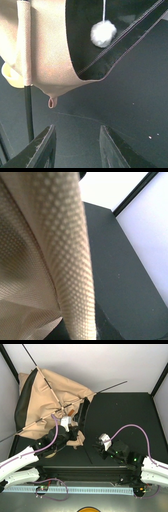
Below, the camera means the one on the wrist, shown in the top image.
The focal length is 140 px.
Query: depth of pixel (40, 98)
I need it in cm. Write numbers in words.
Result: thirty-five centimetres
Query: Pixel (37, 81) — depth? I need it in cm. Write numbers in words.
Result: fourteen centimetres
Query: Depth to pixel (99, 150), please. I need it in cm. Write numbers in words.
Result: twenty-six centimetres
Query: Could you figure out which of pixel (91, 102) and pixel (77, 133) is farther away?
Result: pixel (91, 102)
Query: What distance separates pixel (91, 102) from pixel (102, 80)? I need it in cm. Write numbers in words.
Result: eight centimetres
